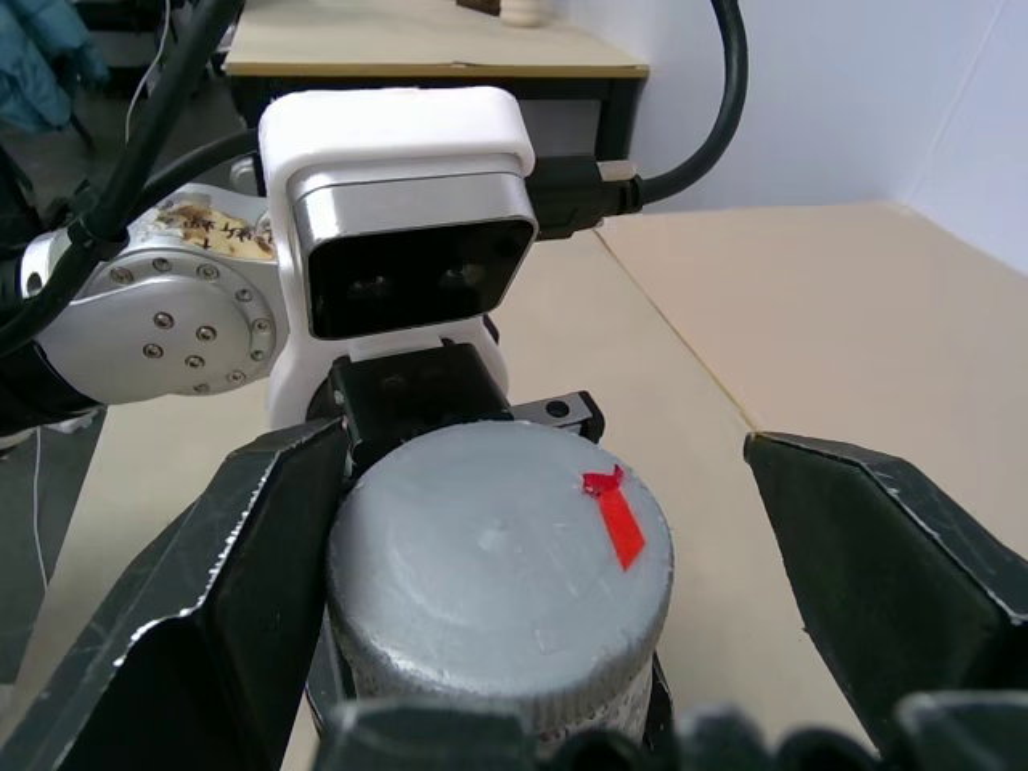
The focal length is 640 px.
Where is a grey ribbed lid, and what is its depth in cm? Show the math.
Position in the image: (479, 585)
Edge pixels: (333, 531), (665, 606)
Apparent size = sqrt((665 - 333)^2 + (606 - 531)^2) = 340 px
True size: about 4.5 cm
Depth = focal length * true size / apparent size = 640 * 4.5 / 340 = 8.5 cm
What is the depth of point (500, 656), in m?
0.07
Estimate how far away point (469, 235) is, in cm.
11.2
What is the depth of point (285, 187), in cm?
10.8
